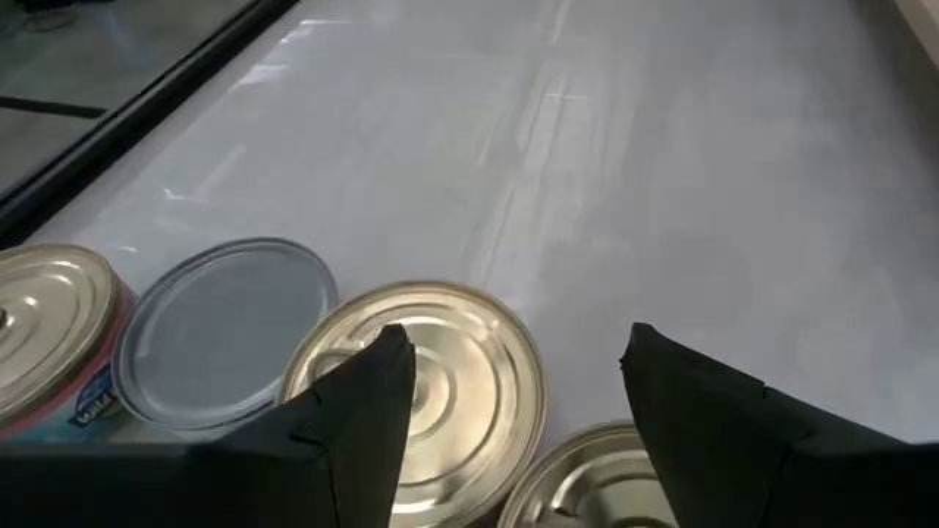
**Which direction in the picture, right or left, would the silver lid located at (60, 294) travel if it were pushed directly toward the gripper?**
right

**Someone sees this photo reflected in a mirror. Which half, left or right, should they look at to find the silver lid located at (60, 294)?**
right

